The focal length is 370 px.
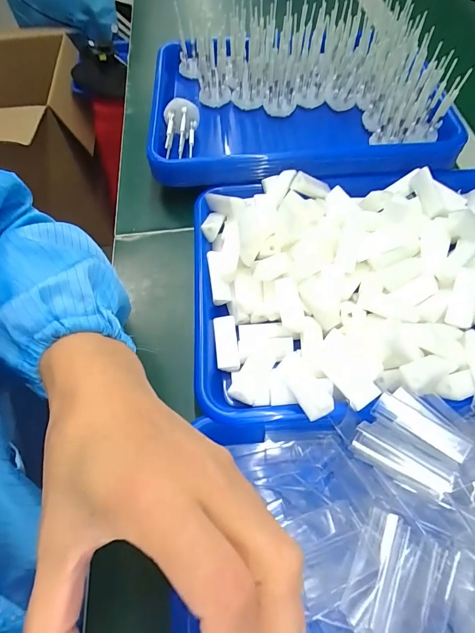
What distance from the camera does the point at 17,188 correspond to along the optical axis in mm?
264

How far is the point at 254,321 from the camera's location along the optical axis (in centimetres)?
31.5

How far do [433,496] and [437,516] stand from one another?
11 mm

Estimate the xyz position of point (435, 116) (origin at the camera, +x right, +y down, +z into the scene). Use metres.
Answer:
(0.204, -0.207, 0.380)

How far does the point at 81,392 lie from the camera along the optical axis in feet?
0.566

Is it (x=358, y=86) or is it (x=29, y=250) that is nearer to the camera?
(x=29, y=250)

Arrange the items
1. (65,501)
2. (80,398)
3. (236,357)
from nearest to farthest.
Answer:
(65,501) → (80,398) → (236,357)

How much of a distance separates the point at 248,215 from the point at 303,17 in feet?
0.946

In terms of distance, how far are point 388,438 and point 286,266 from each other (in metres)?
0.151

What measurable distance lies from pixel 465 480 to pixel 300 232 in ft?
0.712

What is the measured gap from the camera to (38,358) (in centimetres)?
19.5

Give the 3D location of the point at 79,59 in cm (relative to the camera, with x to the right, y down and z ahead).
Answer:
(-42.6, -69.5, 97.9)

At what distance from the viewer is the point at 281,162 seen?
0.369 meters

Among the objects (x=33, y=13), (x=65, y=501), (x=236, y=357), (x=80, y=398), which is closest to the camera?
(x=65, y=501)

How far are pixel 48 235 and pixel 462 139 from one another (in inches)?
15.79

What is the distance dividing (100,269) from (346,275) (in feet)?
0.653

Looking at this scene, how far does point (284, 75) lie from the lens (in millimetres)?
426

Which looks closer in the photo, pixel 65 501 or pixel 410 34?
pixel 65 501

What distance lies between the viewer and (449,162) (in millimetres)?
386

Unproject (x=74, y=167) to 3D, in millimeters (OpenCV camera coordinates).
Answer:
(-459, -420, 1025)

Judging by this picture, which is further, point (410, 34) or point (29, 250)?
point (410, 34)

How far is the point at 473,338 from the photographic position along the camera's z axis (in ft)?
0.932

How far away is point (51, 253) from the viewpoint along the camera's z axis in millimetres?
232
